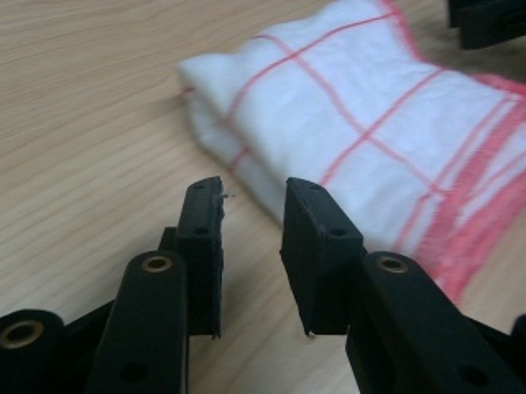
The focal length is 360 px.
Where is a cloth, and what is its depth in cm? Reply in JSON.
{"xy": [367, 123], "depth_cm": 15.0}
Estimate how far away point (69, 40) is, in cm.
18.9
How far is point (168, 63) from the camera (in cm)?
18.9
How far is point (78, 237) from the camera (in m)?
0.13
